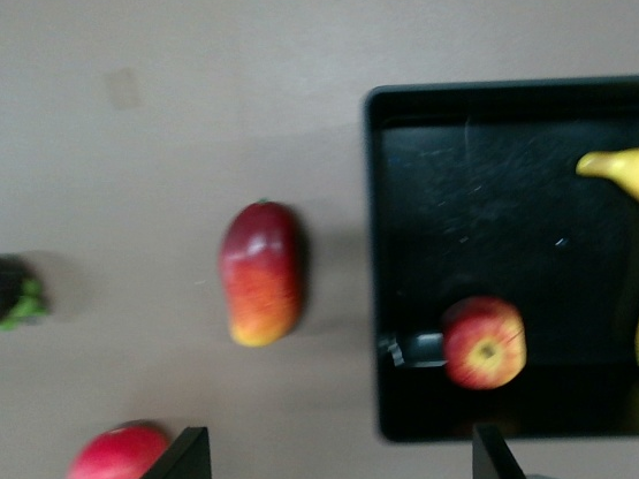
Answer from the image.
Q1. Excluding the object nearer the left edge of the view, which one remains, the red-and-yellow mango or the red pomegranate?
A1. the red-and-yellow mango

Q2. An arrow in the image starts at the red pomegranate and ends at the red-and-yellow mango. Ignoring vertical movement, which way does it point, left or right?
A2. right

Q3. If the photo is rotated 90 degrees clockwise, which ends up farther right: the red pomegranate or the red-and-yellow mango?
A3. the red-and-yellow mango

